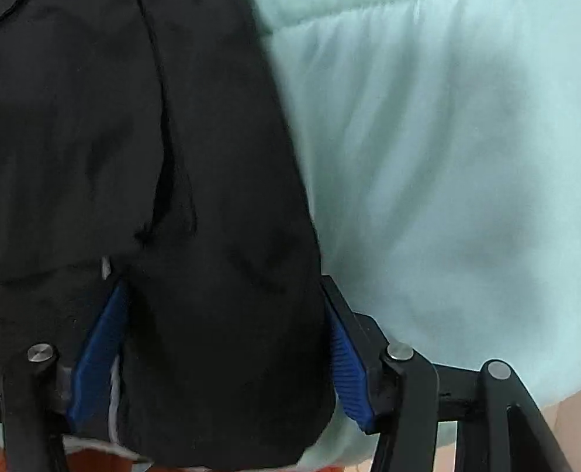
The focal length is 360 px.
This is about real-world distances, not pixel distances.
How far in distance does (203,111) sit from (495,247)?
0.111m

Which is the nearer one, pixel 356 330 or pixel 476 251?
pixel 356 330

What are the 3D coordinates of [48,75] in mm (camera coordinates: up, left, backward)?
(65, 99, -114)

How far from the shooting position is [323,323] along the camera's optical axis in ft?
0.356

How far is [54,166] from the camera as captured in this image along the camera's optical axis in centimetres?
11.7

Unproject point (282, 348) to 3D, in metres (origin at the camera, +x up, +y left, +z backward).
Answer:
(-0.034, 0.001, -0.105)

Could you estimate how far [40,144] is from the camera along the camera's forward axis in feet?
0.383

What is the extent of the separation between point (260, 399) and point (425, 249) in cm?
7.1

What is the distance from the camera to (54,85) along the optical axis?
0.375 feet

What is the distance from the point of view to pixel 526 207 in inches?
4.33

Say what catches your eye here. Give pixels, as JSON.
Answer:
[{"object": "mint quilt", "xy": [484, 33]}]

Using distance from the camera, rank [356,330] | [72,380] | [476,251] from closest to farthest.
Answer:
1. [72,380]
2. [356,330]
3. [476,251]

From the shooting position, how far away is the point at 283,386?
0.107 meters

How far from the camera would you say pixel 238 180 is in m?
0.107

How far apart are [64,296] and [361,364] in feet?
0.376

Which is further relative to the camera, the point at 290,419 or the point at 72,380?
the point at 290,419

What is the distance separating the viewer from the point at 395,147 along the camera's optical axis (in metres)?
0.113

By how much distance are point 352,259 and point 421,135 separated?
0.047 m
